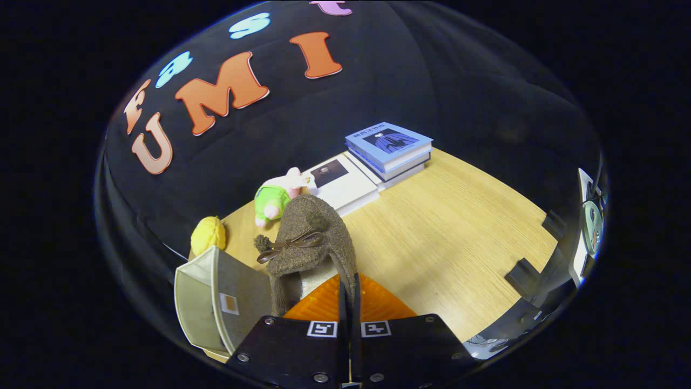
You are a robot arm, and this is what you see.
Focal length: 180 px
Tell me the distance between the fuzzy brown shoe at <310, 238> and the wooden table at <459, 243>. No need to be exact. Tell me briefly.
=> Looks like 280 millimetres.
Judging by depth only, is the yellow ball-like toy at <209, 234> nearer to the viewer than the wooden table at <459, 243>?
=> no
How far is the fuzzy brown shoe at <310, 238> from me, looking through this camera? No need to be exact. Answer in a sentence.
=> The depth is 147 millimetres.
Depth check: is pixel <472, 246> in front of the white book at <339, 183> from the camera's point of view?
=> yes
